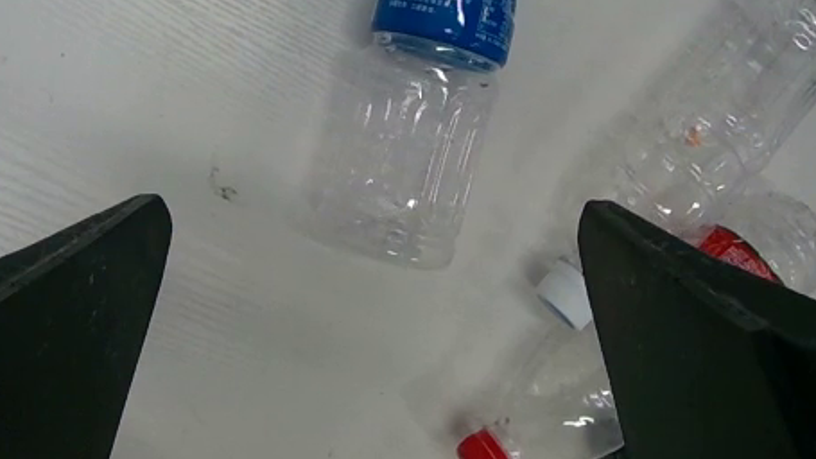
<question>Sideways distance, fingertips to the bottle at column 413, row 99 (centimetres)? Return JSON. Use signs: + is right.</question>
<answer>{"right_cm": 1.1}</answer>
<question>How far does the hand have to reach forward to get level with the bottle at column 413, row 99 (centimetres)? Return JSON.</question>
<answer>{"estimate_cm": 15.0}</answer>
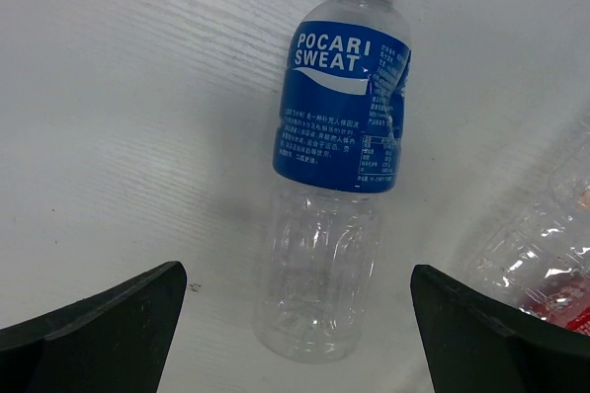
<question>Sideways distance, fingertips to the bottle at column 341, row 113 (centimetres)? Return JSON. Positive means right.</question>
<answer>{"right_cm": 1.8}</answer>
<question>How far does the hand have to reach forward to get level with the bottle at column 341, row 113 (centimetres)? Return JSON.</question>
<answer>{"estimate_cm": 6.1}</answer>
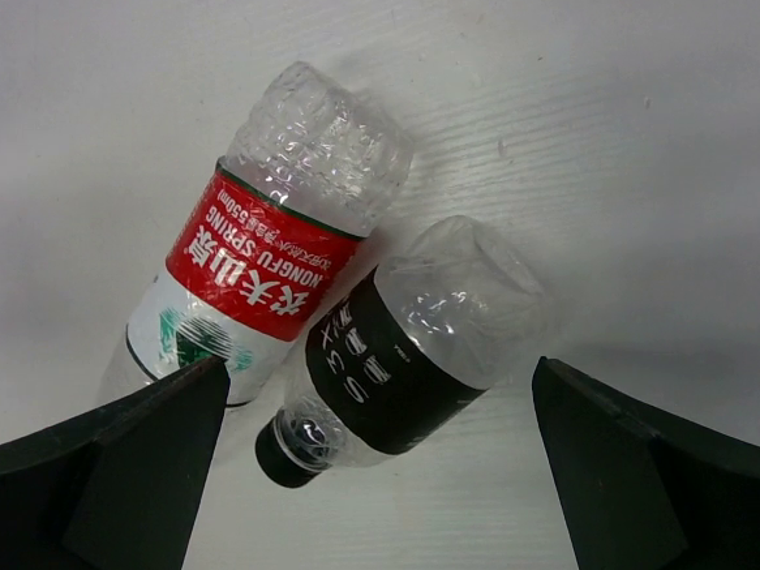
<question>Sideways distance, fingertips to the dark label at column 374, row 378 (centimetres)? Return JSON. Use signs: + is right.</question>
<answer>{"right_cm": -0.1}</answer>
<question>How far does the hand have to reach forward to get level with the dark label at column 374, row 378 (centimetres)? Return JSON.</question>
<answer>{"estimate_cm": 1.1}</answer>
